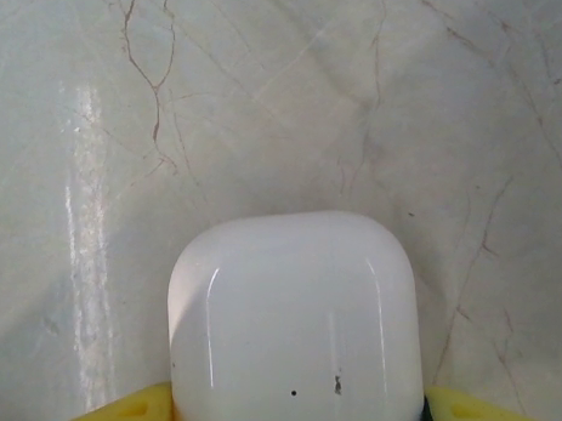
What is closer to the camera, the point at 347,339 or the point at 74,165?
the point at 347,339

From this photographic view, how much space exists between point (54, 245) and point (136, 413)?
4.5 cm

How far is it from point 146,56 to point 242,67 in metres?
0.022

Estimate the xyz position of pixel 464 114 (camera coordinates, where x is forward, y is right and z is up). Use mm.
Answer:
(105, 40, 21)

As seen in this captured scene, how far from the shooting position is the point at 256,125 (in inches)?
4.21

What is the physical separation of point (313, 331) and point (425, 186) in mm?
45

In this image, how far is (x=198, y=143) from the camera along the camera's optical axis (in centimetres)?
10.7

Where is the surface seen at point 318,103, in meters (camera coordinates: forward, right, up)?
(0.107, 0.008, 0.024)

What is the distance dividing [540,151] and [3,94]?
0.121 metres

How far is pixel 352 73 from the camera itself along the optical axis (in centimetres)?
10.7

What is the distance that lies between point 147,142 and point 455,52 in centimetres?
7.2

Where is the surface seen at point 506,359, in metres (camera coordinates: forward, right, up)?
(0.098, 0.048, -0.032)

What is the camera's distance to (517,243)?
101 millimetres

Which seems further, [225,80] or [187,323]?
[225,80]

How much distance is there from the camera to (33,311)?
4.11 inches

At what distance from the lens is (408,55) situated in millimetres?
107

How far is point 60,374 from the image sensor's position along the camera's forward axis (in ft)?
0.336

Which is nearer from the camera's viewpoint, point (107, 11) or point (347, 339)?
point (347, 339)

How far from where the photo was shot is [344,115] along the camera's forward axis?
106mm

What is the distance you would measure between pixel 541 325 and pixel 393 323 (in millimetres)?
42

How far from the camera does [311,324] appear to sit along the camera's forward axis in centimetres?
7.8
